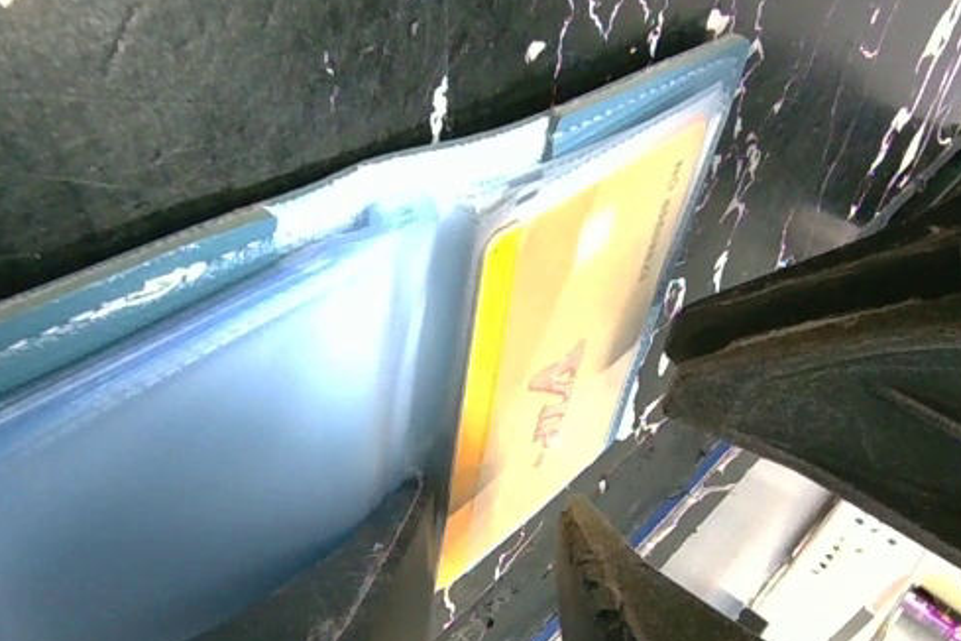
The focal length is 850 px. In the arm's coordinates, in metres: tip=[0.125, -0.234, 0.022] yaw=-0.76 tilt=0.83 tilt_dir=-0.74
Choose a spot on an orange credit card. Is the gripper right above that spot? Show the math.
Orange credit card: at (574, 256)
Going straight down, the gripper lands at: (470, 482)
Offset right in the picture ≈ 0.026 m
Offset up in the picture ≈ 0.035 m
Picture right, in the arm's axes = (cos(yaw), sin(yaw)) = (cos(-0.76), sin(-0.76)) = (0.725, -0.689)
Picture up, in the arm's axes = (-sin(yaw), cos(yaw)) = (0.689, 0.725)
Move = offset right × picture right + offset up × picture up = 0.026 × (0.725, -0.689) + 0.035 × (0.689, 0.725) = (0.043, 0.007) m
Goal = tip + move = (0.125, -0.234) + (0.043, 0.007) = (0.168, -0.227) m
Length of the move = √(0.043² + 0.007²) = 0.044 m
Lined up (within 0.02 m)? 0.044 ≥ 0.02, so no
